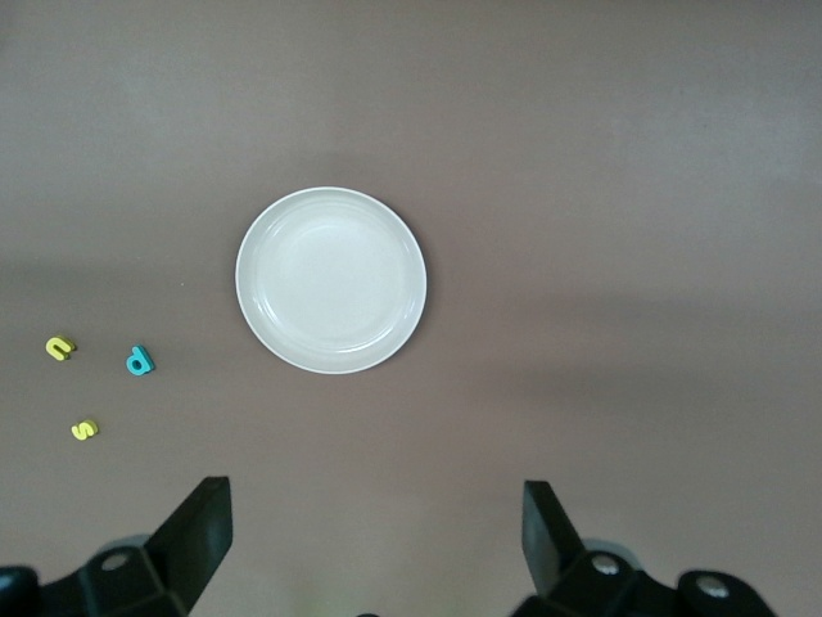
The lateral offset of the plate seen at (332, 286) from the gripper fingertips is 75mm left.
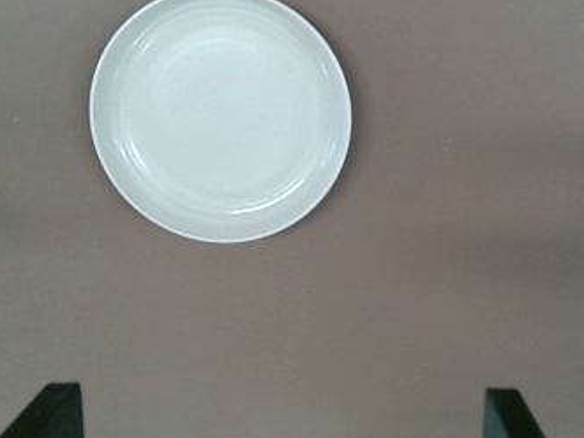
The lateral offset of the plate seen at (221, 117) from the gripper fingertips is 75mm left.
